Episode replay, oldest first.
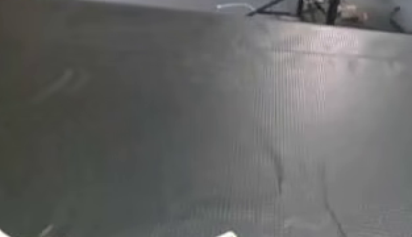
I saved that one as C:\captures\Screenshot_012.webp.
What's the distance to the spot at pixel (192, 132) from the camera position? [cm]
31.7 centimetres.

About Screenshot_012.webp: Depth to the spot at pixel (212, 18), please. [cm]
47.7 centimetres.

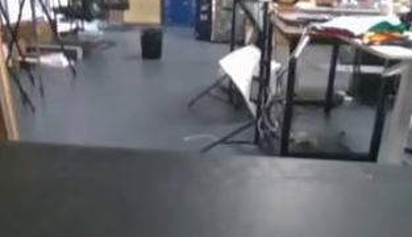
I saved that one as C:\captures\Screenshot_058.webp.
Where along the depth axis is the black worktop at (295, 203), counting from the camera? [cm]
50.6 centimetres.

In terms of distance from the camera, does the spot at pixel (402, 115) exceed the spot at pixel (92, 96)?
No.

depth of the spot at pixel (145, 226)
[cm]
45.0 centimetres.

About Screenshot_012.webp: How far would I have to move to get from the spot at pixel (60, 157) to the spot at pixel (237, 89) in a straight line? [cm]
15.5 centimetres.

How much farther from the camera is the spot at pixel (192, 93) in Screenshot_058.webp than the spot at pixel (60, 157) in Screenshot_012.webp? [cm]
362.1 centimetres.

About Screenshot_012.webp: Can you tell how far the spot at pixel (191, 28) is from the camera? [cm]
45.7 centimetres.

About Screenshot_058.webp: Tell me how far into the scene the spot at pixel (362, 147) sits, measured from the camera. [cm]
282.5 centimetres.

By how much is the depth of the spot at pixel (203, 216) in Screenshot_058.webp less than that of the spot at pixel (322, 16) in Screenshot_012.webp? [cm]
183.6 centimetres.

